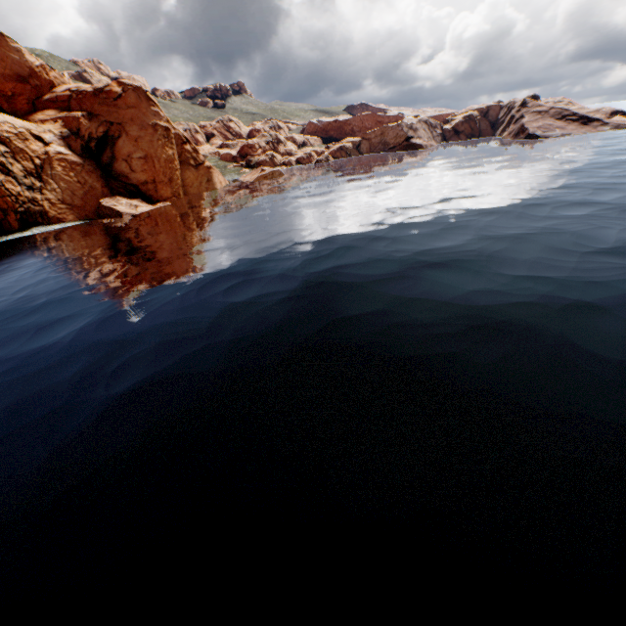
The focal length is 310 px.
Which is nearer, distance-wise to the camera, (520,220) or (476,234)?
(476,234)

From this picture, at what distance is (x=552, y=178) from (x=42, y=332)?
173 ft

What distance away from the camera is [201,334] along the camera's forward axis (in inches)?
630

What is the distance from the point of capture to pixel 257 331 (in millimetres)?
15641

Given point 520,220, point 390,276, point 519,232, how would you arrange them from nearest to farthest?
1. point 390,276
2. point 519,232
3. point 520,220

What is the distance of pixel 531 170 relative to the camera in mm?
44562

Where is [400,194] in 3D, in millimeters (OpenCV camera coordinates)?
(11371, -15437, 40656)

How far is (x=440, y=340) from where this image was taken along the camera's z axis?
43.8ft

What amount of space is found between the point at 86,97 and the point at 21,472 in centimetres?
6528

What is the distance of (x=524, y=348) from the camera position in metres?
12.3

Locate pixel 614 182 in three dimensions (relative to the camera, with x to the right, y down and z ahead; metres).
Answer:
(32.18, -13.92, 33.38)

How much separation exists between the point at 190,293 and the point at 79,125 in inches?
2049

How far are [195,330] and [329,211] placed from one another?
2518 centimetres

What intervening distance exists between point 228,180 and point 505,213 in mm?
69022

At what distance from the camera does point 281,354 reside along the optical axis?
1377 cm

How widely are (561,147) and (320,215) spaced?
60.5 metres

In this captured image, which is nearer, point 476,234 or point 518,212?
point 476,234

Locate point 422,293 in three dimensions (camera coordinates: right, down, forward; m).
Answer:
(5.95, -1.04, 17.08)

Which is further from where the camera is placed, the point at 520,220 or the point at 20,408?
the point at 520,220

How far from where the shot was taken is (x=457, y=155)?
234 feet

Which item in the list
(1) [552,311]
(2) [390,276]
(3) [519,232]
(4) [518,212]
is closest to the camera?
(1) [552,311]

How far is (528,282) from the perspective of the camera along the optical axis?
16.8 m

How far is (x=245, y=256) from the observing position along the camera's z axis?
1015 inches
